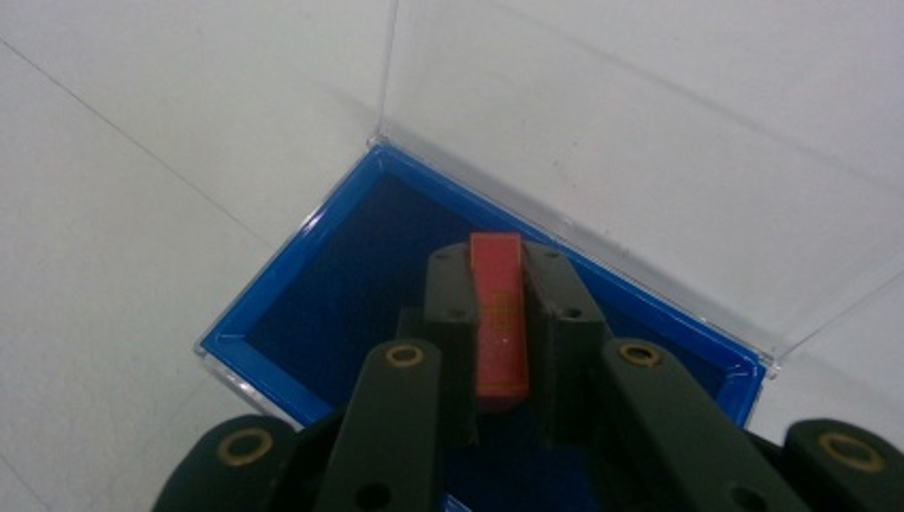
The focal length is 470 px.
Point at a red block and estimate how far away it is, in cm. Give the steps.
Position in the image: (502, 314)
Endpoints: (495, 232), (502, 405)
Size in the image = √((502 − 495)² + (405 − 232)²) = 173 px
Real size ≈ 3.7 cm
Distance = focal length × real size / size in the image = 470 × 3.7 / 173 = 10.1 cm
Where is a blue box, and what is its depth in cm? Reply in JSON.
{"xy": [352, 280], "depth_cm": 13.6}
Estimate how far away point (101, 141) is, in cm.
17.3
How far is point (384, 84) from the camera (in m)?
0.185
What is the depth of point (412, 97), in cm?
18.2
